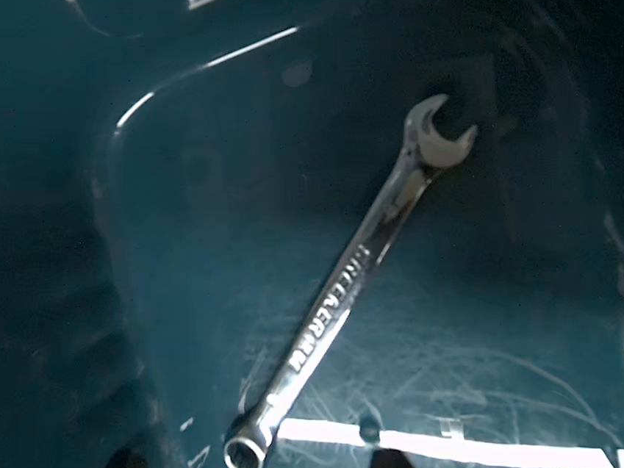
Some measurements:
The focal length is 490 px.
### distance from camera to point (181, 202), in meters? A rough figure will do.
0.15m.

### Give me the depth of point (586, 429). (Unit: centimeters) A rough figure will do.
14cm.

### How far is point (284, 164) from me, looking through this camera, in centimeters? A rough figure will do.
14cm.

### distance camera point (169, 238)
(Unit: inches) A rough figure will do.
6in.

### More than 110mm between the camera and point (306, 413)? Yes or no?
Yes.

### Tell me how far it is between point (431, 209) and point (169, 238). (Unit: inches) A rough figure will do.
3in.

